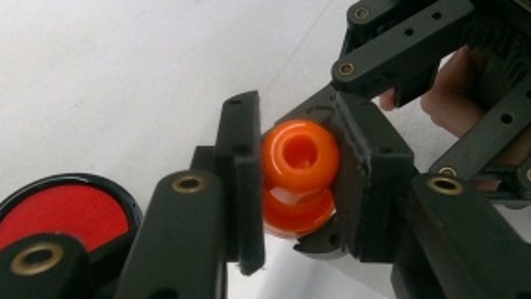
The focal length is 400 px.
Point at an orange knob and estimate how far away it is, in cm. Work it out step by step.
Pixel: (301, 159)
Endpoints: (301, 121), (301, 236)
Size in the image = 236 - 121 = 115 px
Physical size: about 3.0 cm
Distance from the camera = focal length * physical size / size in the image = 400 * 3.0 / 115 = 10.4 cm
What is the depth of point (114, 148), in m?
0.214
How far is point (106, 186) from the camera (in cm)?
18.6
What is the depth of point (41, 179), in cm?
18.3
